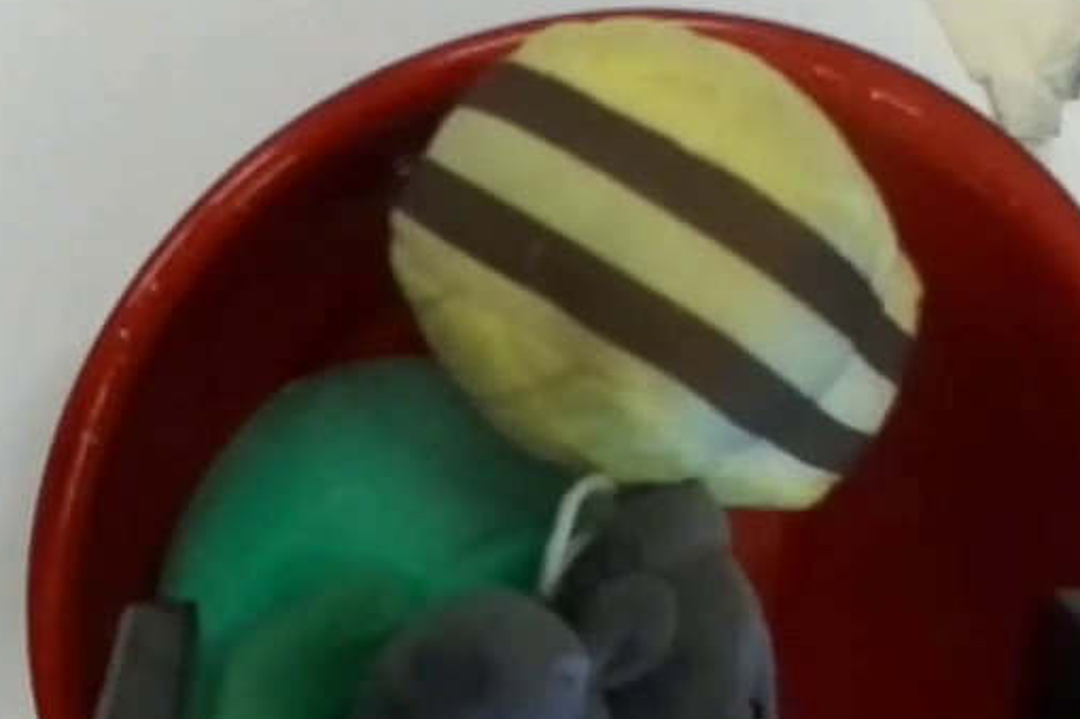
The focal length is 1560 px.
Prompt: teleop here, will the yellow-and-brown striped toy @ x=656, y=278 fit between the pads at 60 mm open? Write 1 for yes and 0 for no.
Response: 1

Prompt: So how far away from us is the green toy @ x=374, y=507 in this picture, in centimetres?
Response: 19.9 cm

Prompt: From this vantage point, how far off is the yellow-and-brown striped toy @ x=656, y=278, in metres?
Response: 0.156 m

